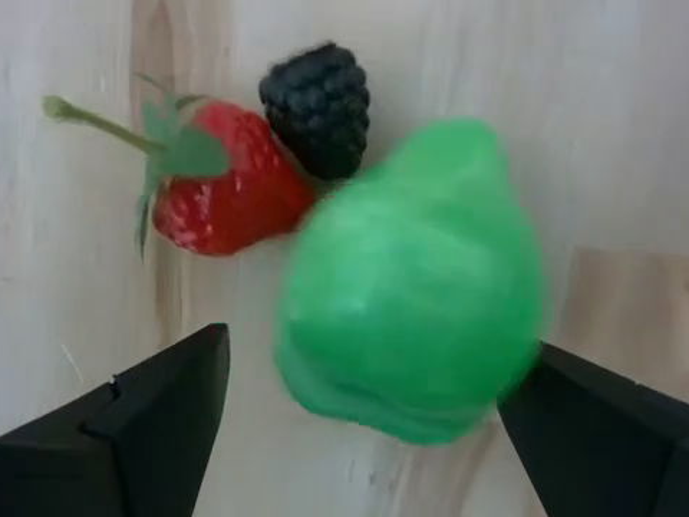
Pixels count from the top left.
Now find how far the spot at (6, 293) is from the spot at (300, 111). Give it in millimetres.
The distance is about 90 mm.

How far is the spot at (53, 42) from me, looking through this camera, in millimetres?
Estimated at 105 mm.

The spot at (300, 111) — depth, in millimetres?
I'd estimate 94 mm.

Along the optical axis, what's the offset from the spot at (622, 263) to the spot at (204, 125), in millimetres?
About -31 mm.

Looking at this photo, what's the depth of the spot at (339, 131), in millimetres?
About 97 mm.

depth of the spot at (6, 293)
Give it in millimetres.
Maybe 114 mm.

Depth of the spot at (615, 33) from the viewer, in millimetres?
Around 113 mm.

